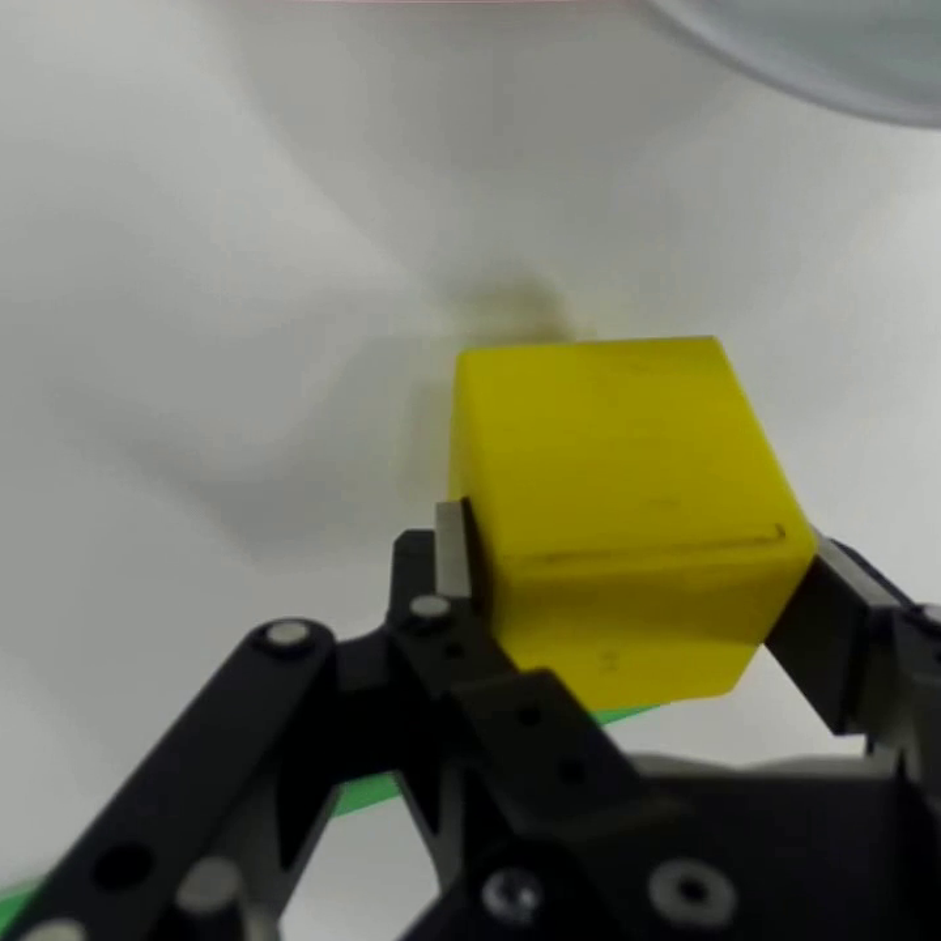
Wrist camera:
Estimate the camera's range to the yellow block near (644,531).
Around 0.141 m
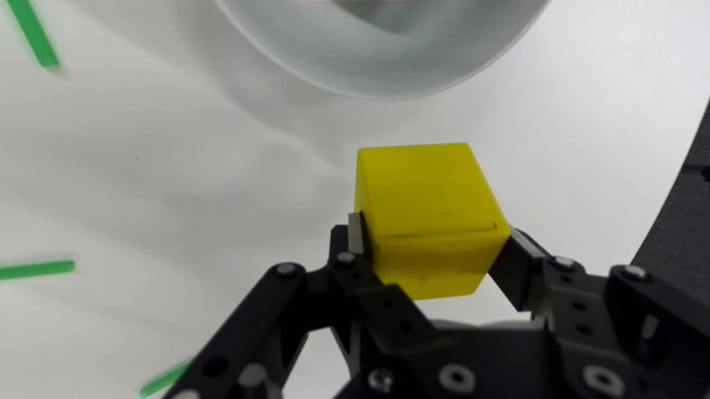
Estimate the camera's range to the white bowl near (375,49).
Around 0.212 m
